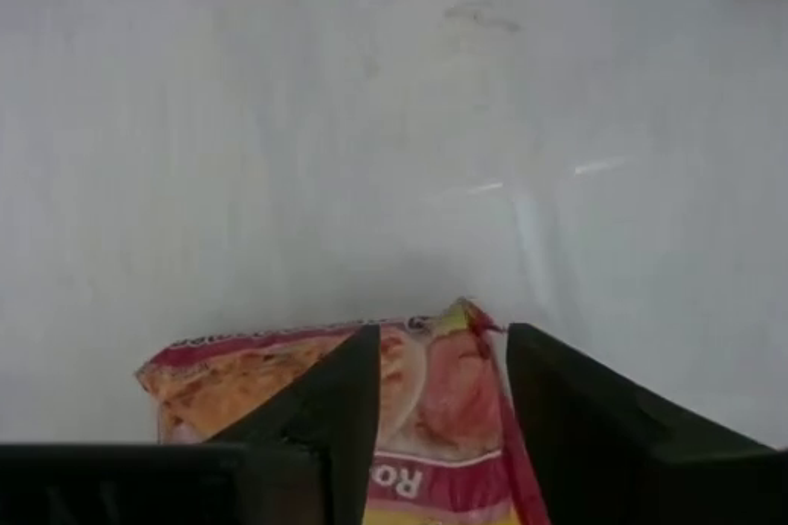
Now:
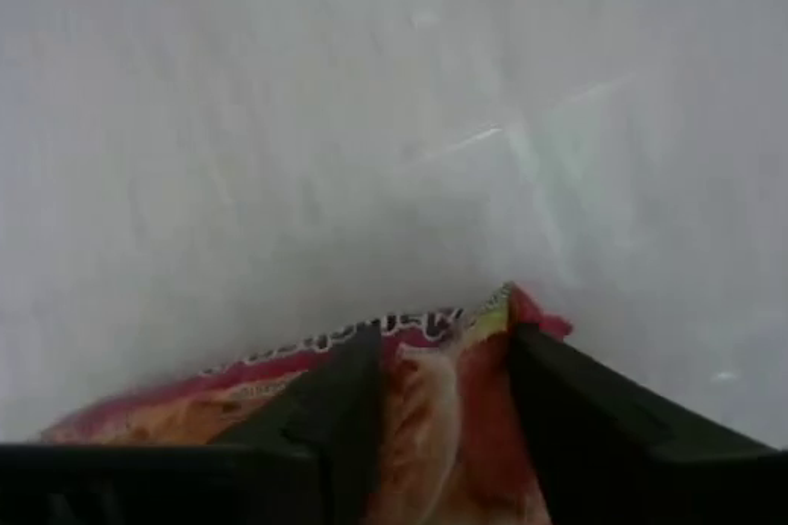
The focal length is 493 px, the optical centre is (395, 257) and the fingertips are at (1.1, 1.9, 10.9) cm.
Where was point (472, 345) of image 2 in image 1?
[439, 336]
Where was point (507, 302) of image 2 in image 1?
[463, 310]
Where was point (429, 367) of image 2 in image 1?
[408, 344]
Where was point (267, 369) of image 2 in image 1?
[295, 336]
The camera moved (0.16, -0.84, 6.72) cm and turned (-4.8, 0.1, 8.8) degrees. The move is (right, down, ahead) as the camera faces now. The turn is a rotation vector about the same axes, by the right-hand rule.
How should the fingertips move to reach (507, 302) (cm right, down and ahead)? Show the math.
Match in image 1: (463, 310)
Lens distortion: small
Corrected for the turn = (463, 310) rotated by (4.8, -0.1, -8.8) degrees = (466, 258)
Disparity in y = 258 − 302 = -44 px
Pixels from centre = 258 − 257 = 1 px
Depth = (focal length × move down − pixels from centre × move ahead) / disparity = (493 × (-0.84) − 1 × 6.72) / (-44) = (-414.12 − 6.72) / (-44) = -420.84 / (-44) = 9.6 cm
Right of the camera = (x − centre x) × depth / focal length = (507 − 395) × 9.6 / 493 = 2.2 cm
Down from the camera = (y − centre y) × depth / focal length = (302 − 257) × 9.6 / 493 = 0.9 cm
Offset = (right, down, depth) − fingertips = (2.2, 0.9, 9.6) − (1.1, 1.9, 10.9) = (1.1, -1.0, -1.3) cm
Between the fingers? maybe
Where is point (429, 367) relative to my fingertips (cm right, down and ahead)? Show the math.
Match in image 1: (408, 344)
Lens distortion: small
Corrected for the turn = (408, 344) rotated by (4.8, -0.1, -8.8) degrees = (417, 299)
Disparity in y = 299 − 367 = -68 px
Pixels from centre = 299 − 257 = 42 px
Depth = (focal length × move down − pixels from centre × move ahead) / disparity = (493 × (-0.84) − 42 × 6.72) / (-68) = (-414.12 − 282.24) / (-68) = -696.36 / (-68) = 10.2 cm
Right of the camera = (x − centre x) × depth / focal length = (429 − 395) × 10.2 / 493 = 0.7 cm
Down from the camera = (y − centre y) × depth / focal length = (367 − 257) × 10.2 / 493 = 2.3 cm
Offset = (right, down, depth) − fingertips = (0.7, 2.3, 10.2) − (1.1, 1.9, 10.9) = (-0.4, 0.4, -0.7) cm
Between the fingers? yes
